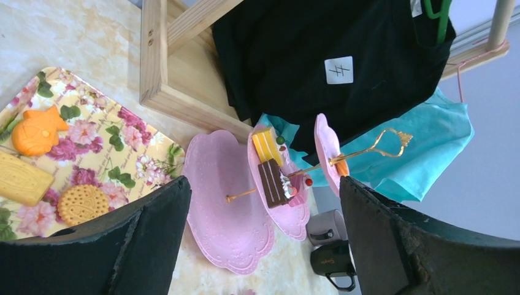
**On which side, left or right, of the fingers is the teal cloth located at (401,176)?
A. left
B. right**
B. right

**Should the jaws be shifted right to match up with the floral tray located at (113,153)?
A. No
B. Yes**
A. No

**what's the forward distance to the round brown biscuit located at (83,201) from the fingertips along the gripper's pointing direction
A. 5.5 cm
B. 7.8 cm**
A. 5.5 cm

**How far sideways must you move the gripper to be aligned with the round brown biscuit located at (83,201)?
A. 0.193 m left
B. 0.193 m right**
A. 0.193 m left

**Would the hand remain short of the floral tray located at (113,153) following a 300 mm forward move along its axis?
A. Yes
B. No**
B. No

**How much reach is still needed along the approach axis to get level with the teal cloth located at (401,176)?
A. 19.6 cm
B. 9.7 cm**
A. 19.6 cm

